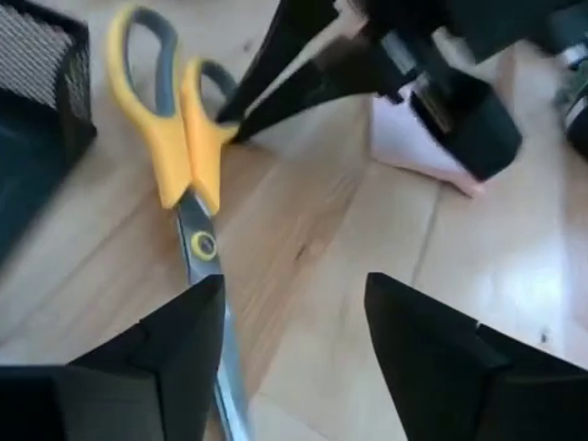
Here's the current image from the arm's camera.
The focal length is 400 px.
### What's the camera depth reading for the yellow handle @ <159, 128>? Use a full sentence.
In this image, the depth of the yellow handle @ <159, 128> is roughly 15.2 centimeters.

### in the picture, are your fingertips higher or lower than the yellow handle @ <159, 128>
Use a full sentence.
The fingertips are lower in the picture.

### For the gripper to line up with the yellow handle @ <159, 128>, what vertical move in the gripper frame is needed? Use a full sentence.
In the wrist camera image, the vertical offset of the yellow handle @ <159, 128> from the gripper's pointing line is 3.8 centimeters up.

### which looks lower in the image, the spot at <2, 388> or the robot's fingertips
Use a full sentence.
In the image, the spot at <2, 388> appears lower than the robot's fingertips.

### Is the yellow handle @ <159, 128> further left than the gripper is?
Yes

